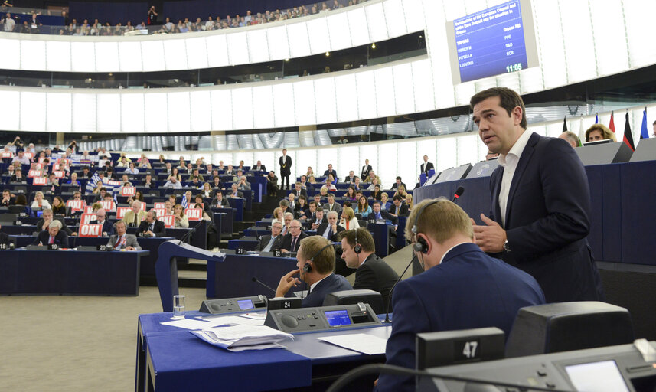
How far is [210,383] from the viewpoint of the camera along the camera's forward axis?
1694mm

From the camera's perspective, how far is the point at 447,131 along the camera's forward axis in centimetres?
1698

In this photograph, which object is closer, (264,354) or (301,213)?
(264,354)

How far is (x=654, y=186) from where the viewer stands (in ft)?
10.1

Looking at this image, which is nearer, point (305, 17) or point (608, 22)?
point (608, 22)

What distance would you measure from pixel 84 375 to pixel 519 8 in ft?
31.3

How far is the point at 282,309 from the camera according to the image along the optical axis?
2414 millimetres

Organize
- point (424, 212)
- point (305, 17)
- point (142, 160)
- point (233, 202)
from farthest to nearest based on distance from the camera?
point (305, 17) > point (142, 160) > point (233, 202) > point (424, 212)

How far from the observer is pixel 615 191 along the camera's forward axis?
3334mm

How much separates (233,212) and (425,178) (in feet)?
15.3

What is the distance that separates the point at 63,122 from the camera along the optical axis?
23.0 m

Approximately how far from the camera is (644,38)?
1072 centimetres

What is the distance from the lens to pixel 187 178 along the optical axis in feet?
52.1

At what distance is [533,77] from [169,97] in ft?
48.7

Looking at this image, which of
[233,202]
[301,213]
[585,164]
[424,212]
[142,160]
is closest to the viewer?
[424,212]

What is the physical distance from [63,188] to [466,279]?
44.3 feet

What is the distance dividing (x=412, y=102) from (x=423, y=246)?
16.7 meters

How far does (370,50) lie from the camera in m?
19.4

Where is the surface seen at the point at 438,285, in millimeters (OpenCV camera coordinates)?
(294, 238, 1450)

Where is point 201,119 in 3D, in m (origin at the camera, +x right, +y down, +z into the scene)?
(-5.23, -3.15, 22.52)

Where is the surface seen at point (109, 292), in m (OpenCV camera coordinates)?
(-3.23, 1.43, 8.02)

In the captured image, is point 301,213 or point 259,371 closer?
point 259,371

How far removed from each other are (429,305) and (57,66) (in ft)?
83.2
